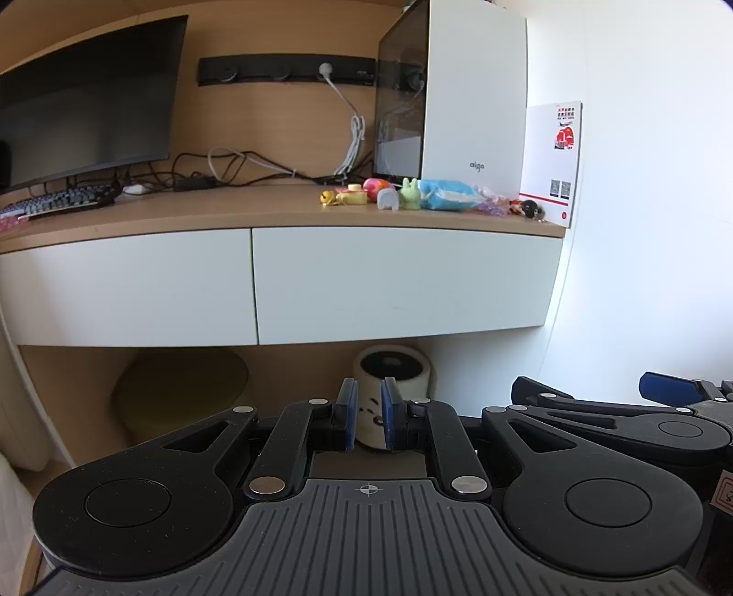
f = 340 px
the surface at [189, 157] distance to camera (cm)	77.2
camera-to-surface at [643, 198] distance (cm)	31.5
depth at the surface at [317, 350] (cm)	98.7
